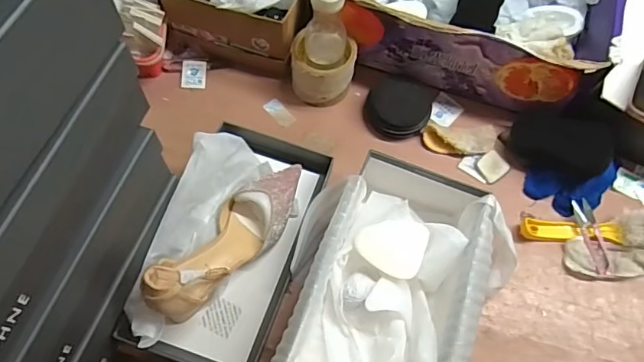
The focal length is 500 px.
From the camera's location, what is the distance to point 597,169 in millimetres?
661

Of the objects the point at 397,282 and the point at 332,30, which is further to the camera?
the point at 332,30

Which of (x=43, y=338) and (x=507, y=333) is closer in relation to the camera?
(x=43, y=338)

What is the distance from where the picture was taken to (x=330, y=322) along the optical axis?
57.6 centimetres

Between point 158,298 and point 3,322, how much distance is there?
148mm

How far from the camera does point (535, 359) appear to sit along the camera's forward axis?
60.3cm

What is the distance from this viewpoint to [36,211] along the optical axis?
0.377m

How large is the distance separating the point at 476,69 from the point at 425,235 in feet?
0.847

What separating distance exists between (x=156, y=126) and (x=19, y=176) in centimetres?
34.2

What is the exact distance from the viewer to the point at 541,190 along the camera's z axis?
27.42 inches

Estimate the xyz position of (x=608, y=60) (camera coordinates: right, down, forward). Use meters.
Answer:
(0.351, -0.147, 0.616)

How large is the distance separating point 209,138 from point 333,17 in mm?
220

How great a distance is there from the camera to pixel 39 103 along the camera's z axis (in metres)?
0.354

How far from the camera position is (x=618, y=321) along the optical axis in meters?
0.628

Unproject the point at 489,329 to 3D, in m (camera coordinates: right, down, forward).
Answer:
(0.208, 0.184, 0.617)

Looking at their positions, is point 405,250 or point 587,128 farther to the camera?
point 587,128

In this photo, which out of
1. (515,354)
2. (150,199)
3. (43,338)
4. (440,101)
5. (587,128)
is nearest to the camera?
(43,338)

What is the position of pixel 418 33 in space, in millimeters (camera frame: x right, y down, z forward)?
(128, -194, 666)

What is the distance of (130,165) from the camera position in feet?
1.590

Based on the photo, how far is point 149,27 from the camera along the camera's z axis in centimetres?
69.1

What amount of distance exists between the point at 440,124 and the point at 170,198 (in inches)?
15.38

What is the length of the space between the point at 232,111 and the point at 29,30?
0.404 m

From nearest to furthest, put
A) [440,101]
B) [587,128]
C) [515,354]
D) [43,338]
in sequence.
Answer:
[43,338] < [515,354] < [587,128] < [440,101]
